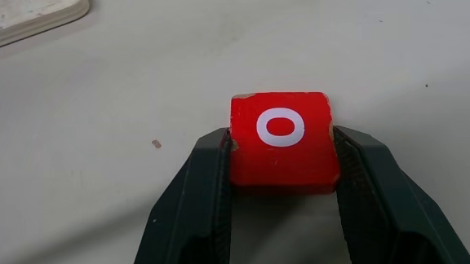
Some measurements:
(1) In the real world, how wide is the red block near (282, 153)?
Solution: ~2.8 cm.
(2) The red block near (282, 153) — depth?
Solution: ~8.9 cm.
